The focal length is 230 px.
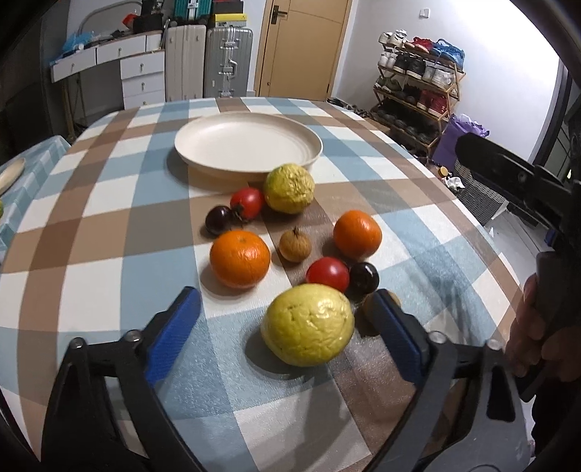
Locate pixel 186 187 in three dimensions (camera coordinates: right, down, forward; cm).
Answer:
(-11.4, -5.3, 22.4)

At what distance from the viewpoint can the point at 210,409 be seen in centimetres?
9.7

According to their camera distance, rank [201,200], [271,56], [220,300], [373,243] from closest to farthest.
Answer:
[220,300] < [373,243] < [201,200] < [271,56]

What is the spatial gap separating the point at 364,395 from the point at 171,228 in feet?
0.668

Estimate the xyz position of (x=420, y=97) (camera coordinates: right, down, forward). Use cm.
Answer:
(94.6, -97.4, 119.6)

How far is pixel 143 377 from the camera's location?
4.5 cm

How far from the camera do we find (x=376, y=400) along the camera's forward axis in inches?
4.50

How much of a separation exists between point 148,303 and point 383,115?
6.275ft

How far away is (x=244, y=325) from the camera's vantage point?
0.141 metres

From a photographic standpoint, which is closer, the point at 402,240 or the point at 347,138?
the point at 402,240

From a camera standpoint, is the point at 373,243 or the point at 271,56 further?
the point at 271,56

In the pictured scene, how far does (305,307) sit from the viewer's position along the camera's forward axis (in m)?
0.108

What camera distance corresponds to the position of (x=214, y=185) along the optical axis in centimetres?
23.3

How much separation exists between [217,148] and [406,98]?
1662 mm

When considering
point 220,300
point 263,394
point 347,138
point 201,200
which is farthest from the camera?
point 347,138

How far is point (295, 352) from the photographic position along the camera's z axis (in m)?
0.102

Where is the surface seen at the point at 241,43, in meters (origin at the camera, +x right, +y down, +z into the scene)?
(-0.351, -1.414, 1.185)

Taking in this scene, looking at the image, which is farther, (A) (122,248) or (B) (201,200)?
(B) (201,200)

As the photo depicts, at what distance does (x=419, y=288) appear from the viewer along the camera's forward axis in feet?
0.605

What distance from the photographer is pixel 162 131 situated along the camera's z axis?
316mm

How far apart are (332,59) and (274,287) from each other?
279.4 centimetres

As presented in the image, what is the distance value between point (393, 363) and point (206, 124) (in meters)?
0.375
